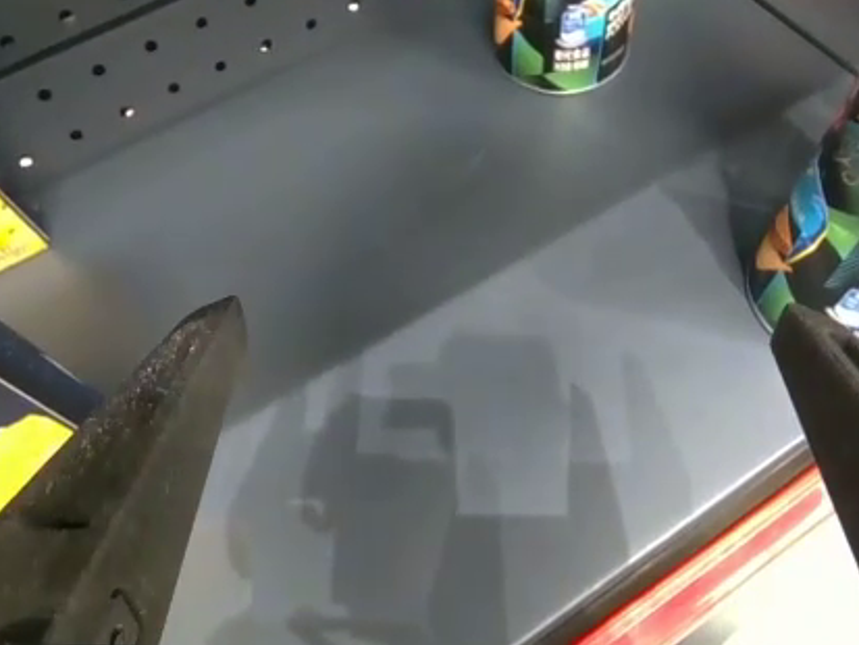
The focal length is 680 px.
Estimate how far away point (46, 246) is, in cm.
29.1
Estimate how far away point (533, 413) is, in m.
0.25
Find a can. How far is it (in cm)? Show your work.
Pixel: (564, 23)
Edge pixels: (496, 36), (631, 36)
Span in the image = 631 - 496 = 135 px
Physical span: about 6.1 cm
Distance from the camera = focal length * physical span / span in the image = 680 * 6.1 / 135 = 30.7 cm
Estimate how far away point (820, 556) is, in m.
0.24
